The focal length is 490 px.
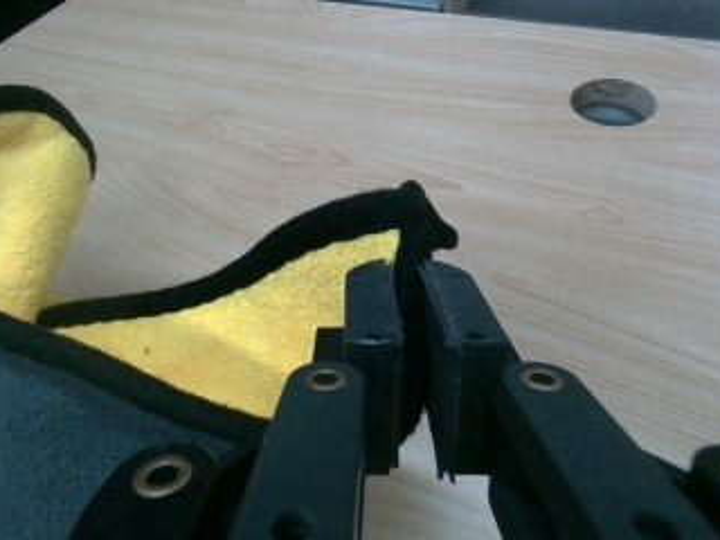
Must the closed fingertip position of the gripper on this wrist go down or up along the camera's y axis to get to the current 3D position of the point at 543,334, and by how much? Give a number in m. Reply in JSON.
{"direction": "down", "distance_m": 0.022}

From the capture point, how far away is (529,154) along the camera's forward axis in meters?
0.28

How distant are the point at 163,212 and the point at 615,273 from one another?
0.25 metres

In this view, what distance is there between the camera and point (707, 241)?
0.23 metres

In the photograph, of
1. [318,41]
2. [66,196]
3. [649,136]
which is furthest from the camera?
[318,41]

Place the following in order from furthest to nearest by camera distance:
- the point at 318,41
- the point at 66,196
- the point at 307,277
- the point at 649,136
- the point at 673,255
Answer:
the point at 318,41
the point at 649,136
the point at 673,255
the point at 66,196
the point at 307,277

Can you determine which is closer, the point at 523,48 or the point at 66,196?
the point at 66,196

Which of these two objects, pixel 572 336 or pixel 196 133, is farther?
pixel 196 133

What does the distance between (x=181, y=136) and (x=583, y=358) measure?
29.1 centimetres

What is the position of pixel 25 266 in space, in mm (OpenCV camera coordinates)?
(-126, -1, 183)

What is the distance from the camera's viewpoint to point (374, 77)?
1.163 ft

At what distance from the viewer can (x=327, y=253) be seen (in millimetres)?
107

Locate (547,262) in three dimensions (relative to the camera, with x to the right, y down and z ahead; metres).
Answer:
(0.092, -0.004, 0.238)

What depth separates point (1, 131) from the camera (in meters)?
0.19

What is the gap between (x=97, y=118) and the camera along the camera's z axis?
0.37 m

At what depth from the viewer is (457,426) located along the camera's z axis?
3.01 inches

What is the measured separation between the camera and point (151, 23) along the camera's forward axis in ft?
1.50

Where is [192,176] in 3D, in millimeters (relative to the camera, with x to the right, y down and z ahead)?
(-108, -60, 314)

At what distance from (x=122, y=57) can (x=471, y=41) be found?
0.30 metres

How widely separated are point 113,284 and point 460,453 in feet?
0.80

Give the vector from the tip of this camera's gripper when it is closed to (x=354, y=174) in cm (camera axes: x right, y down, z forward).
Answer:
(-1.2, -6.4, 18.2)

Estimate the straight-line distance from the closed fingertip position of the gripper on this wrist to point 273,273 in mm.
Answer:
32

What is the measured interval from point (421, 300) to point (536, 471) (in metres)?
0.05

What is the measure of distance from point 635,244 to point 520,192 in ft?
0.21

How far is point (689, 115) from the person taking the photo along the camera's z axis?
0.29 meters

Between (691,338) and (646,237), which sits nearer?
(691,338)

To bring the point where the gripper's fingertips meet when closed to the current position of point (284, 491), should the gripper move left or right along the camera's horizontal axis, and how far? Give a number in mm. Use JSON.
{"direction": "left", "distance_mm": 17}
